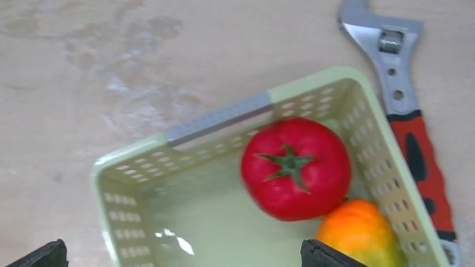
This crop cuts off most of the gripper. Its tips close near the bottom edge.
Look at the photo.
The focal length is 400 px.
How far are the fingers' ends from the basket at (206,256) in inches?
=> 8.3 inches
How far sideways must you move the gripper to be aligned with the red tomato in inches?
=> right by 3.1 inches
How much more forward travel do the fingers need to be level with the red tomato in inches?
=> 4.7 inches
